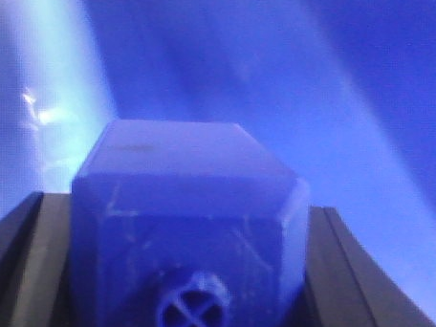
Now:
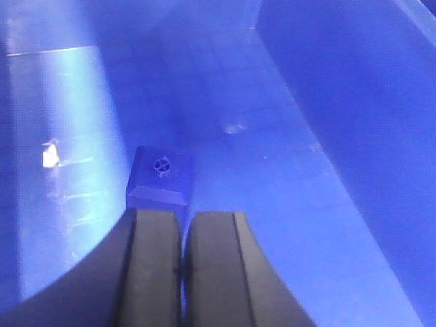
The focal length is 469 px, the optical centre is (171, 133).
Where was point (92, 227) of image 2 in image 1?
hidden
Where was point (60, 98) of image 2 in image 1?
[32, 38]
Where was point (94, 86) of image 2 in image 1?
[73, 20]
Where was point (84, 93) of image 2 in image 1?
[62, 30]
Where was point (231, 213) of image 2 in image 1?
moved
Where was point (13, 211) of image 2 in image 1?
out of view
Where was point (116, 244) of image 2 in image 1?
on the gripper
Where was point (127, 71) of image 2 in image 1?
out of view
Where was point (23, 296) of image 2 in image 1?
hidden
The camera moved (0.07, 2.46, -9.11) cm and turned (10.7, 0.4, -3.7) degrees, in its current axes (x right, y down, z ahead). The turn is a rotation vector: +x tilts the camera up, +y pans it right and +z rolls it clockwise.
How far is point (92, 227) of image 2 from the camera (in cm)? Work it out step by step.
In image 1: hidden, so can't triangulate
Depth ≈ 39.0 cm
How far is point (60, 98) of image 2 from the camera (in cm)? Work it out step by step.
In image 1: (32, 38)
Lens distortion: small
Without the rotation = (32, 38) rotated by (-10.7, -0.4, 3.7) degrees = (35, 118)
Shift in x = 35 − 60 = -25 px
Pixels from centre = 35 − 171 = -136 px
Depth = (focal length × move right − pixels from centre × move ahead) ÷ shift = (469 × 0.07 − (-136) × (-9.11)) ÷ (-25) = (32.83 − 1238.96) ÷ (-25) = -1206.13 ÷ (-25) = 48.2 cm
